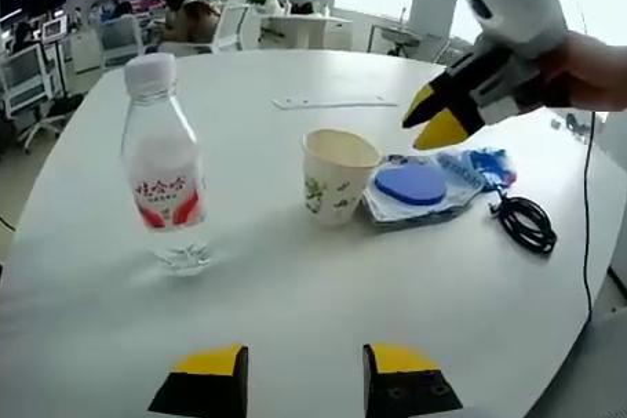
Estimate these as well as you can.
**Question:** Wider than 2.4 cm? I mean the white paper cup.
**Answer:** Yes

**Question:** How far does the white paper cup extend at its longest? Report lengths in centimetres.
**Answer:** 9.3 cm

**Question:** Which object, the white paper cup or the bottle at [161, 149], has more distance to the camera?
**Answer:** The white paper cup

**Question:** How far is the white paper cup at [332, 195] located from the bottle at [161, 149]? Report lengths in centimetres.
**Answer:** 15.5 cm

